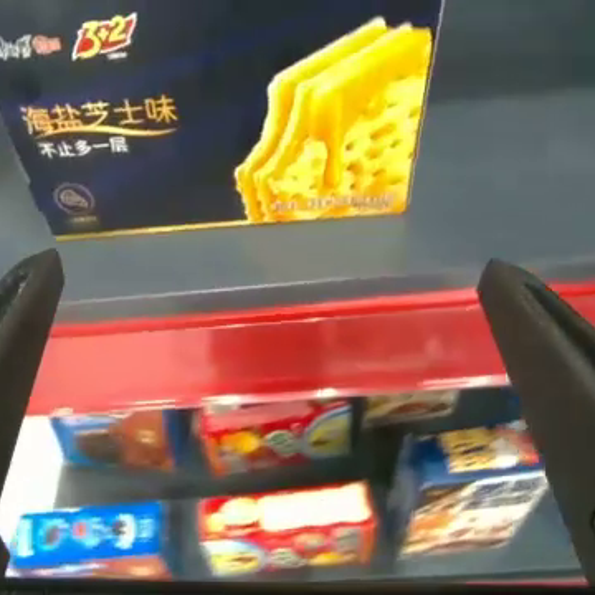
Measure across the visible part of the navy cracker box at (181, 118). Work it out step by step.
Physical span ≈ 15.3 cm
Edge pixels: (4, 118), (420, 118)
Apparent span = 420 − 4 = 416 px
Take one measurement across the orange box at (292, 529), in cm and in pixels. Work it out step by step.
Physical span ≈ 15.0 cm
Edge pixels: (200, 540), (375, 520)
Apparent span = √((375 − 200)² + (540 − 520)²) = 176 px
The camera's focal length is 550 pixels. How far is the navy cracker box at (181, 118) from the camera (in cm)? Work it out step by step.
Distance = focal length × physical span ÷ apparent span = 550 × 15.3 ÷ 416 = 20.2 cm
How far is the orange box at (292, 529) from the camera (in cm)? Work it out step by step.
Distance = focal length × physical span ÷ apparent span = 550 × 15.0 ÷ 176 = 46.9 cm
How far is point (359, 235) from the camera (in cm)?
22.7
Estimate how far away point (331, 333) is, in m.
0.208
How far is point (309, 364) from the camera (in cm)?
21.5
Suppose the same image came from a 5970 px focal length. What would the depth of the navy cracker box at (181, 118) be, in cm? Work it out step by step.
Distance = focal length × physical span ÷ apparent span = 5970 × 15.3 ÷ 416 = 219.6 cm
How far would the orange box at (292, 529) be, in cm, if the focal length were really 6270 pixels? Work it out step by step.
Distance = focal length × physical span ÷ apparent span = 6270 × 15.0 ÷ 176 = 534.4 cm
